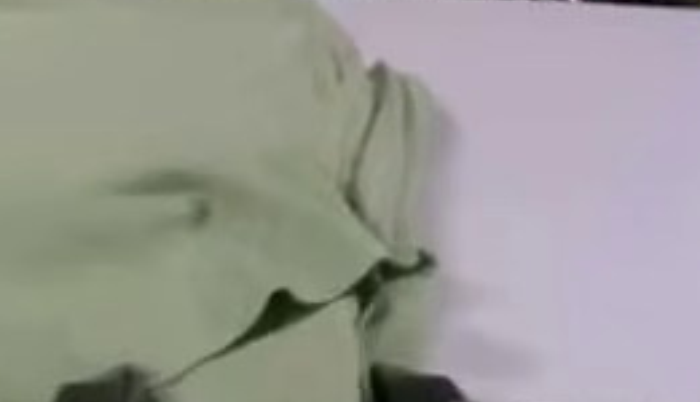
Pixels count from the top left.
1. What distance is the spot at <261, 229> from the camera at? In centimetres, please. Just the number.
29.1
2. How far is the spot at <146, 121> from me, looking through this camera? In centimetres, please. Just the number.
35.5
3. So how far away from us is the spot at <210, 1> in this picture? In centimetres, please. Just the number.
46.4
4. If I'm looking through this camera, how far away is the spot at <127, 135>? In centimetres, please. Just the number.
34.3
